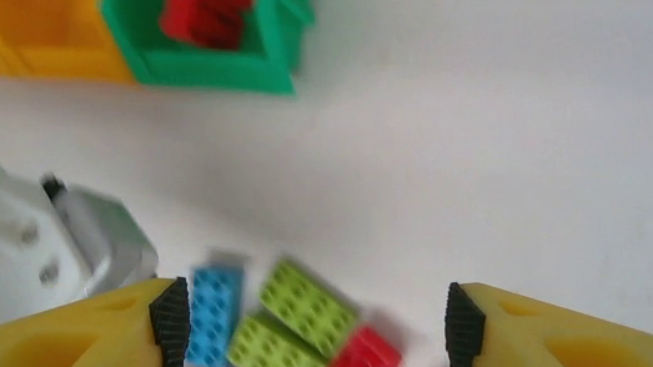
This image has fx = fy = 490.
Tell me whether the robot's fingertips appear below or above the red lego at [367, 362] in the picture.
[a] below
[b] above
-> b
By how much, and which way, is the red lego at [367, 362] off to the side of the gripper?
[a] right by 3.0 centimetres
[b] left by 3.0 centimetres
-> a
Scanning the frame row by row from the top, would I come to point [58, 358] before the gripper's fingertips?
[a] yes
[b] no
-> b
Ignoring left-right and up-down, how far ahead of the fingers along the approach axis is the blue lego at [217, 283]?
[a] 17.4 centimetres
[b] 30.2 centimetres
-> a
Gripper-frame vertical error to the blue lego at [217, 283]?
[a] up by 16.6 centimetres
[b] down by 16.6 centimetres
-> b
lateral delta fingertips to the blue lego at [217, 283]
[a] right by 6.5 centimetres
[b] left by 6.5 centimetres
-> b
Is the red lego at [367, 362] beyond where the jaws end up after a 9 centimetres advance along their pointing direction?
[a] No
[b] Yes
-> b
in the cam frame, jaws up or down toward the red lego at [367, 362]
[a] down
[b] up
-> a
